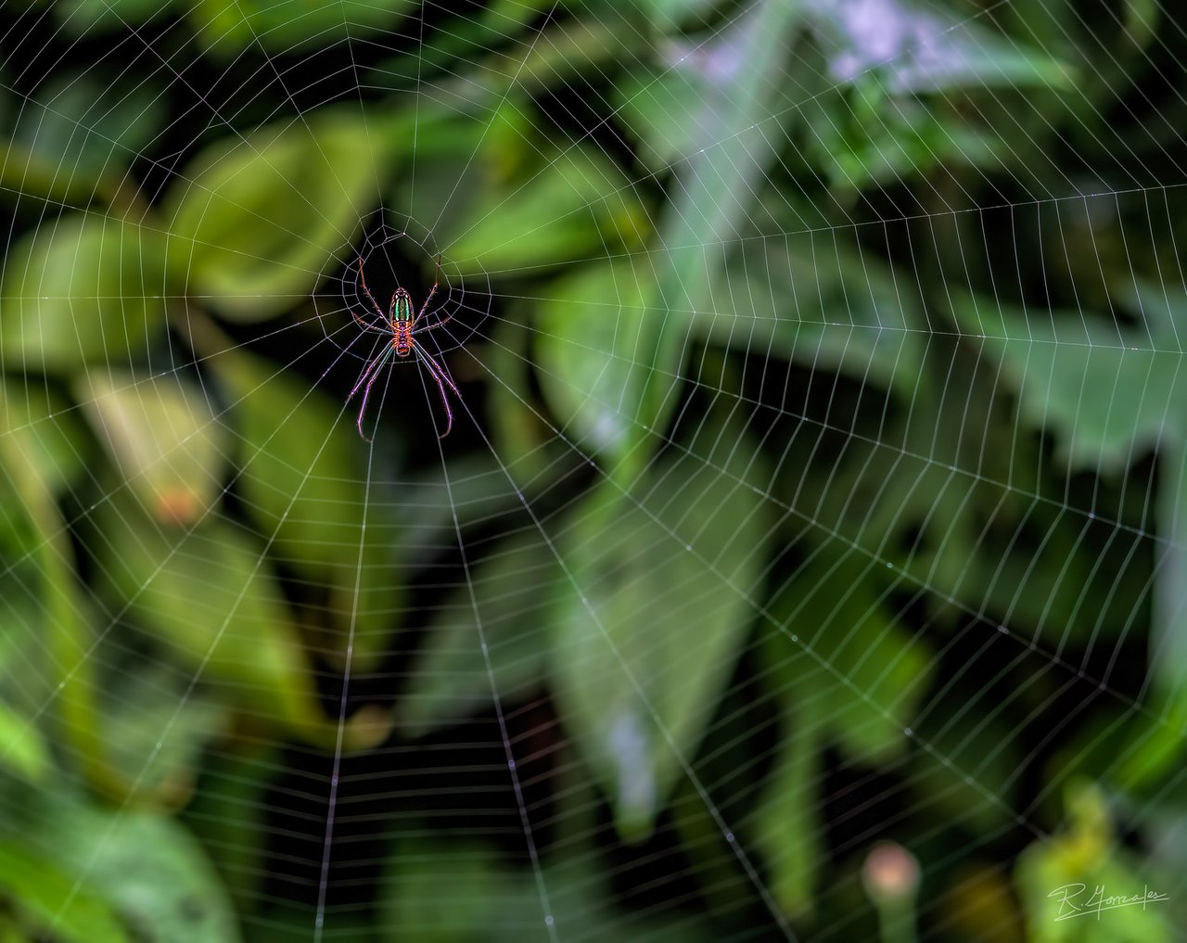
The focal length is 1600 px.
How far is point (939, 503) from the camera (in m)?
0.245
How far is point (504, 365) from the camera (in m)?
0.244
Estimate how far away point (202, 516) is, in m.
0.239
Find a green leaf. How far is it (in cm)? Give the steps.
Position in the image: (657, 619)
Edge pixels: (619, 825), (711, 424)
Size in pixels = √((711 - 619)² + (825 - 424)²) = 411 px
True size ≈ 6.0 cm
Distance from the camera = focal length · true size / size in pixels = 1600 · 6.0 / 411 = 23.4 cm
